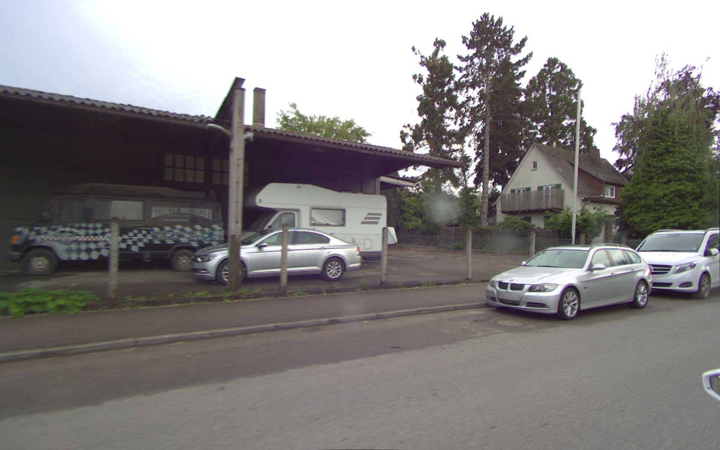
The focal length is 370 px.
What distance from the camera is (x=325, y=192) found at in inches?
505

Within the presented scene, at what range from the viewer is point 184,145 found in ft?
43.8

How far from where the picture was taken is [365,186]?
17.1m

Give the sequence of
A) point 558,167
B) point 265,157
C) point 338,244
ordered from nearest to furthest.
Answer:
point 338,244 < point 265,157 < point 558,167

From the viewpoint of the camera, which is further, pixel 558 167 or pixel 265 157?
pixel 558 167

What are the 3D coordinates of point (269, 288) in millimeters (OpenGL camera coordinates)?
(-2135, -1343, -8408)

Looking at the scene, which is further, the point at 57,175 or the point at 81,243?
the point at 57,175

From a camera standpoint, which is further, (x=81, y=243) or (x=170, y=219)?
(x=170, y=219)

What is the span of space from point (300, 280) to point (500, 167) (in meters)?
42.3

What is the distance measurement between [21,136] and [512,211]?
1368 inches

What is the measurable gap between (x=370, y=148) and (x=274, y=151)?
488 cm

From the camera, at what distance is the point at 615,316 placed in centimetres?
706

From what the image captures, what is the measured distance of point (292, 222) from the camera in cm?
1237

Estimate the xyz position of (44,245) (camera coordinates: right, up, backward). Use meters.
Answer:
(-8.51, -0.47, -9.85)

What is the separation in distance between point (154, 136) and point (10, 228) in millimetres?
4877

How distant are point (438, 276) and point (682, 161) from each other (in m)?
16.1

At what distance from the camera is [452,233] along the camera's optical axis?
114ft

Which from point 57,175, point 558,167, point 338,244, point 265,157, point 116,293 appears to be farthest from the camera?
point 558,167

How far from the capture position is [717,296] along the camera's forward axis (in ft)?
31.0

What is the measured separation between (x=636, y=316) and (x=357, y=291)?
227 inches

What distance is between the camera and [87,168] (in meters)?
12.0

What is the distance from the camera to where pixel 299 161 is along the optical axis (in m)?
15.5

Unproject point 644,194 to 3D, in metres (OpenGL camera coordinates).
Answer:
(14.42, 1.66, -18.93)
